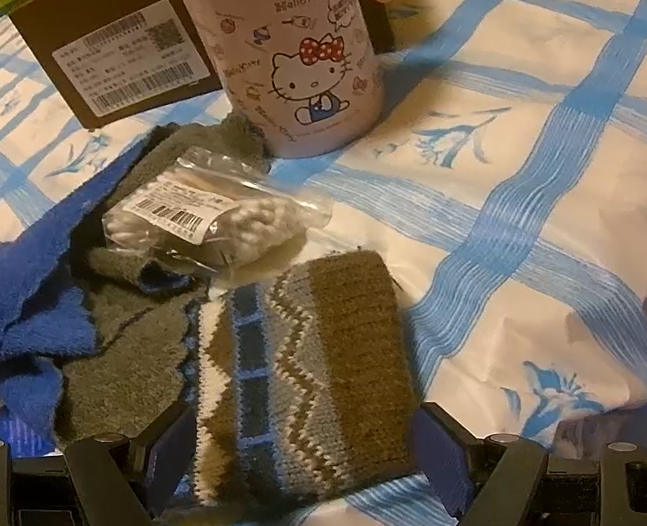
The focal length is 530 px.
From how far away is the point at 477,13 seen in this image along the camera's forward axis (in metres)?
0.340

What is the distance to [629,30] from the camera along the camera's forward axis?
286 millimetres

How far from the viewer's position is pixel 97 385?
20.4cm

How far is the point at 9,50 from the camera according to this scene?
0.651 m

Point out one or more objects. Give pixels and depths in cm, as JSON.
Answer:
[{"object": "pink-lidded cup", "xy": [285, 22], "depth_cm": 23.2}, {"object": "brown labelled box", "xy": [118, 66], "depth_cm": 34.3}]

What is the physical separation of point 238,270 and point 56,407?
10.1 cm

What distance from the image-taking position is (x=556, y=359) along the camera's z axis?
183 mm

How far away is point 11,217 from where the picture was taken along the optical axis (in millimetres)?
347

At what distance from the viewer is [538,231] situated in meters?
0.214

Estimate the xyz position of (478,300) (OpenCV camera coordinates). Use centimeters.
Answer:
(6.0, 1.4, 20.2)

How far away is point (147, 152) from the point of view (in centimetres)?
30.4

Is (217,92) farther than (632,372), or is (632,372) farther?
(217,92)

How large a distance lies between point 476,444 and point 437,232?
5.64 inches

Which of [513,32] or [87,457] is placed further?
[513,32]

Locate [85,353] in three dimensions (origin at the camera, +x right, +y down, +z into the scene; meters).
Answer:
(-0.103, 0.039, 0.217)

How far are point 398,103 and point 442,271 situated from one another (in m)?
0.126

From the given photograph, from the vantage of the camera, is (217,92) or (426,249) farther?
(217,92)

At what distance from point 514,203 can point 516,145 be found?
1.58 inches
